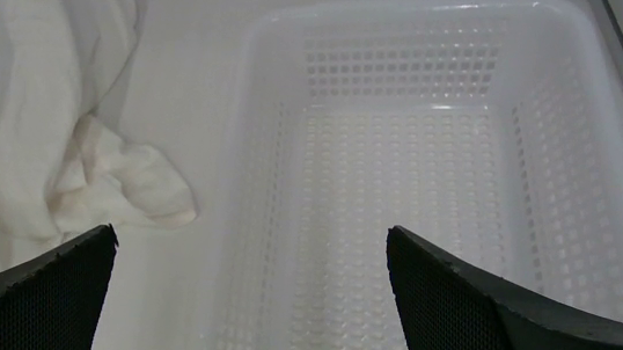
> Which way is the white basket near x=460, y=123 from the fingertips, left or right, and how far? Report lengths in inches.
7.6 inches right
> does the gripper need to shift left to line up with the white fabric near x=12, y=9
yes
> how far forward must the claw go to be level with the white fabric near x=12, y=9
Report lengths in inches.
11.8 inches
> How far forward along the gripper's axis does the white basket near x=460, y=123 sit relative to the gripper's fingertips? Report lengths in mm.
226 millimeters
